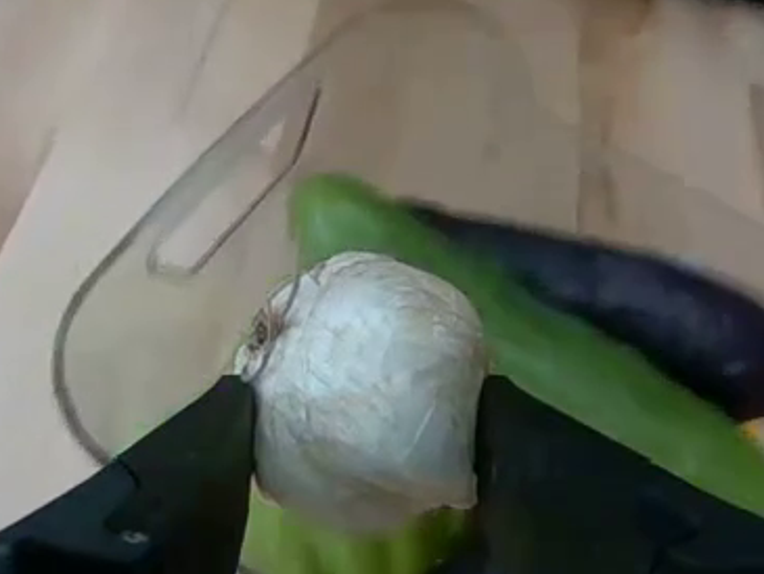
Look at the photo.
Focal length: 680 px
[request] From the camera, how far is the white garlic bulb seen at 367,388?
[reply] 0.091 m
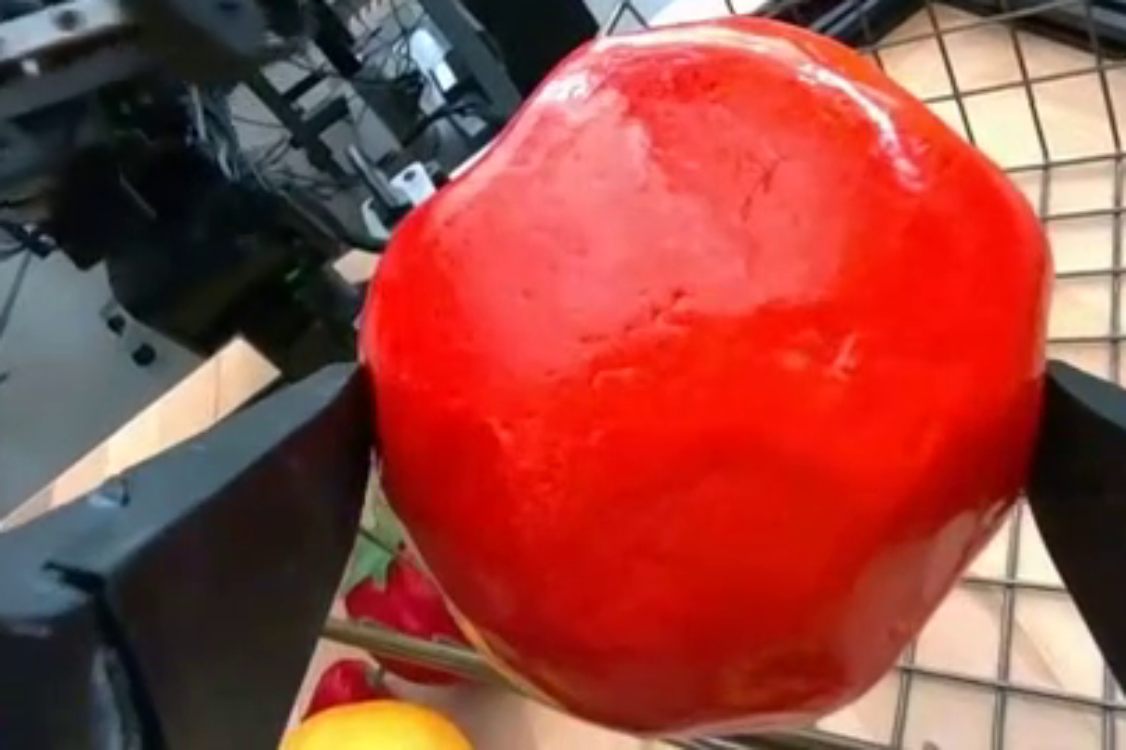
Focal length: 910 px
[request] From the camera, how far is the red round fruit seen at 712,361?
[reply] 0.085 m
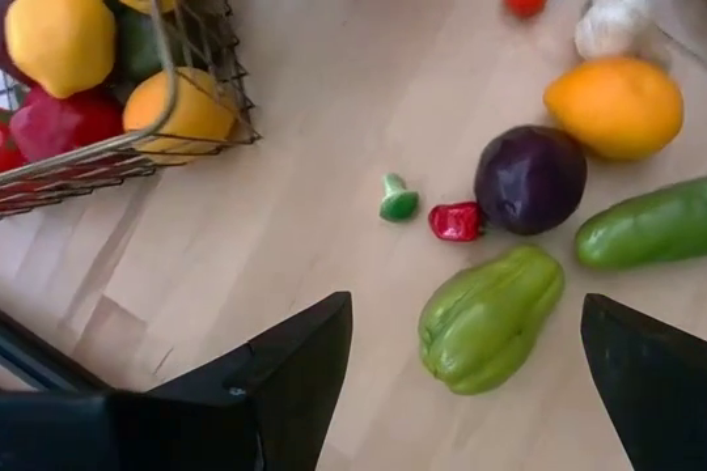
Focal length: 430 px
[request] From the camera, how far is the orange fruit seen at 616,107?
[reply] 0.235 m
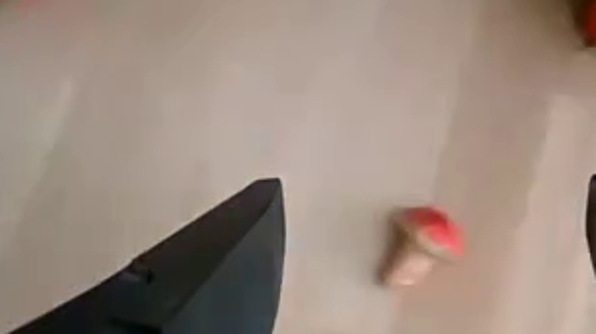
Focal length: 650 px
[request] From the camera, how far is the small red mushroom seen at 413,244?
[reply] 0.252 m
